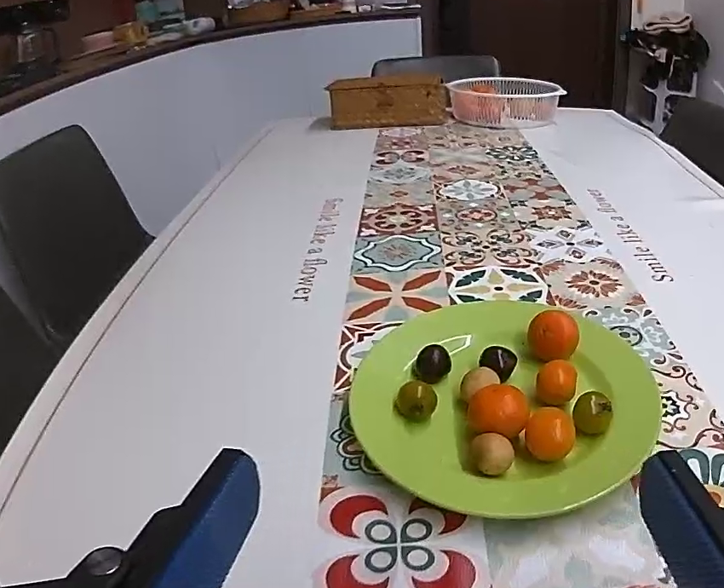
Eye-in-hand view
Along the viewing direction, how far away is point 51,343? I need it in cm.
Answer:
Approximately 93.0 centimeters
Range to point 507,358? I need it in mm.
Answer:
Approximately 375 millimeters
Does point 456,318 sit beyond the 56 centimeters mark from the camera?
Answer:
No
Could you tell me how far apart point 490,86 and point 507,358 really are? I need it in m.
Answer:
Approximately 1.004 meters
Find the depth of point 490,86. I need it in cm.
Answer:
Approximately 118.6 centimeters
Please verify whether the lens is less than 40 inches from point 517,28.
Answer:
No
